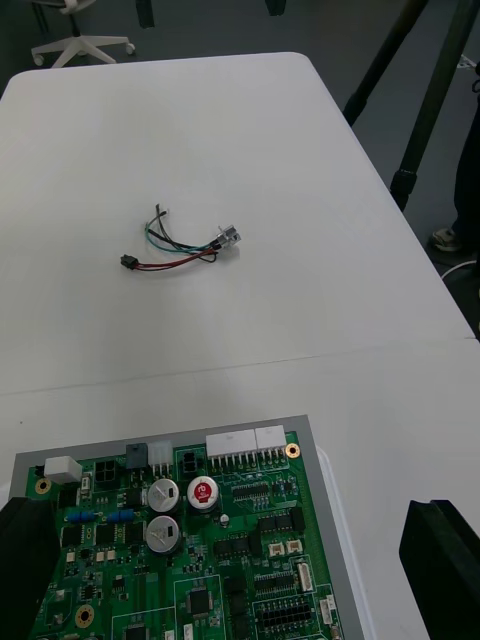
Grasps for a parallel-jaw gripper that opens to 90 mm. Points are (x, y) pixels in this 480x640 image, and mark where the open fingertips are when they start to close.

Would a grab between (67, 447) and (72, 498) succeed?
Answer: Yes

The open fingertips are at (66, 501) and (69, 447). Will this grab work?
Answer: Yes

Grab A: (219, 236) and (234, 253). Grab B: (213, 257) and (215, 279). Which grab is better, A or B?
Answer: A

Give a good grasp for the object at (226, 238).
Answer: [[191, 242], [200, 269]]

